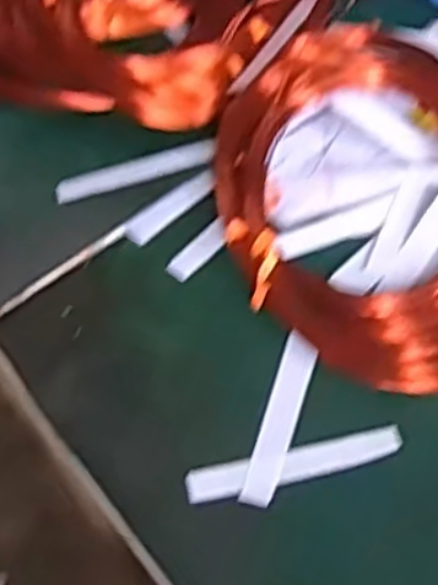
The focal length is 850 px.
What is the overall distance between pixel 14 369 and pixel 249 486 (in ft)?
0.493

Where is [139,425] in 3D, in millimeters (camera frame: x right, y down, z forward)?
(-42, 71, 448)

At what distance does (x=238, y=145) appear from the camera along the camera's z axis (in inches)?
20.45

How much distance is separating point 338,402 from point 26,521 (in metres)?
0.873

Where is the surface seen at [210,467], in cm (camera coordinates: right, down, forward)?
(-0.4, 9.0, 43.6)

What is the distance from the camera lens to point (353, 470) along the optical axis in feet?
1.415

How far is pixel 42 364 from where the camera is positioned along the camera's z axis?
469mm

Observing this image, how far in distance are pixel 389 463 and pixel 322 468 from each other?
35 millimetres

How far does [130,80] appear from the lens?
58.4 cm

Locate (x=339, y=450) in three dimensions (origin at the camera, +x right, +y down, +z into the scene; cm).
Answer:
(6.2, 8.1, 43.6)

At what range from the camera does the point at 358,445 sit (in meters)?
0.437

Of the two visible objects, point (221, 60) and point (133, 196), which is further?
point (221, 60)

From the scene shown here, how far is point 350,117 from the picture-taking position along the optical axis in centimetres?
55.6

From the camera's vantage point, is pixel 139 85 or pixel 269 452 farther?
pixel 139 85

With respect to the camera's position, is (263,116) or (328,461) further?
(263,116)

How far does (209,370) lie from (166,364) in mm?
24

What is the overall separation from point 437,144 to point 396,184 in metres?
0.042

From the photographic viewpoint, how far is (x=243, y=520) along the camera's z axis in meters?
0.422

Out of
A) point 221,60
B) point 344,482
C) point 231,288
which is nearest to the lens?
point 344,482

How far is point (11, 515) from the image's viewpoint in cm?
121.6

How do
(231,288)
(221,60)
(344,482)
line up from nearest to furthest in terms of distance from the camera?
1. (344,482)
2. (231,288)
3. (221,60)

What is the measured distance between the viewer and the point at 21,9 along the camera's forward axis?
56.7 centimetres

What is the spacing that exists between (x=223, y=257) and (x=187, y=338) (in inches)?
2.21
